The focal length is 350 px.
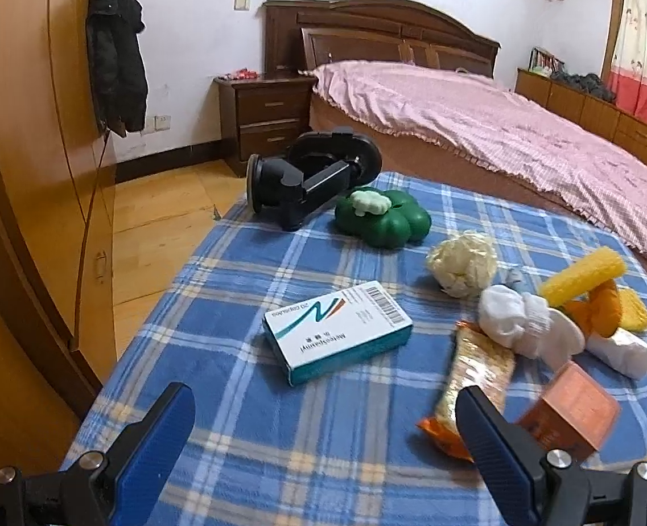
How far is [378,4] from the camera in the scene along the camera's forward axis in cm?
181.7

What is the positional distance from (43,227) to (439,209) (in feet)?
1.87

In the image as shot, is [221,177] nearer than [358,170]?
No

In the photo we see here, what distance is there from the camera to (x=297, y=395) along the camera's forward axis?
7.80 inches

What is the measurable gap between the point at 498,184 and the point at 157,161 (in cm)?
174.5

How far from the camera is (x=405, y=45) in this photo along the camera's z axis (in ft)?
6.66

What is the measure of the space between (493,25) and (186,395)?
350.4cm

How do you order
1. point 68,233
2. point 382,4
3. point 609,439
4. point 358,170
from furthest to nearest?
point 382,4, point 68,233, point 358,170, point 609,439

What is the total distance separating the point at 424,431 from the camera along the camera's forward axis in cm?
17.0

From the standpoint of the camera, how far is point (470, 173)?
100.0 cm

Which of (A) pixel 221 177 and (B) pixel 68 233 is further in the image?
(A) pixel 221 177

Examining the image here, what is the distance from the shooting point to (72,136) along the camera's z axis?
0.66 metres

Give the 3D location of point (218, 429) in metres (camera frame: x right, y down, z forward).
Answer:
(-0.060, 0.093, 0.175)

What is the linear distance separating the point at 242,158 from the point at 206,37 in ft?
2.47

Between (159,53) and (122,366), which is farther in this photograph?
(159,53)

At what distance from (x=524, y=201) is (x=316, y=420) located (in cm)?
92.2

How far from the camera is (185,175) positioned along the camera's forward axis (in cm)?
181.6

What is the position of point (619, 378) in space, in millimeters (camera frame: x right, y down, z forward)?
(250, 91, 203)

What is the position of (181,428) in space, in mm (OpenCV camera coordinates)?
(-45, 51, 95)

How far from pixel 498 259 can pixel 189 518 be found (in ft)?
1.13

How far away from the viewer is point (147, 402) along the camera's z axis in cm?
18.4

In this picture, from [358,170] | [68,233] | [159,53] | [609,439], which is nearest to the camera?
[609,439]

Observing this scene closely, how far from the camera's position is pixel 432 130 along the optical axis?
1.12m
